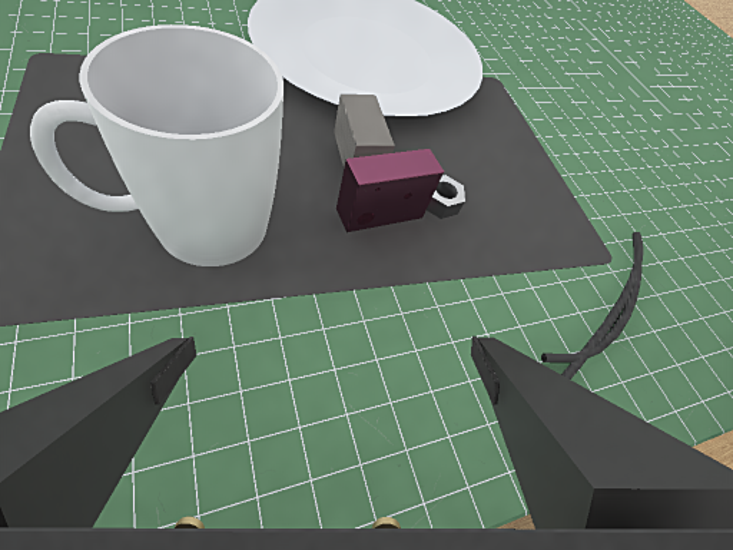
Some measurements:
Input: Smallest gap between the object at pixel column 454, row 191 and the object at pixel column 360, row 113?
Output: approx. 3.6 cm
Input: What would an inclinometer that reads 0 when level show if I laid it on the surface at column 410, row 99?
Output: approx. 16°
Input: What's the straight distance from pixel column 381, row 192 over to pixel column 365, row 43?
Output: approx. 27.6 cm
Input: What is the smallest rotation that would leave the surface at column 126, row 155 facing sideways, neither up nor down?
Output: approx. 2°
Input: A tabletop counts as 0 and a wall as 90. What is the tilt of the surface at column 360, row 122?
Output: approx. 0°
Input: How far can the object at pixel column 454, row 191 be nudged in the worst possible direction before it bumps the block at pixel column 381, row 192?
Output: approx. 0.5 cm
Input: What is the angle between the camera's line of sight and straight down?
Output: approx. 35°
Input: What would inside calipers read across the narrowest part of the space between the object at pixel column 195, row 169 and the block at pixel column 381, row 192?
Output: approx. 5.0 cm
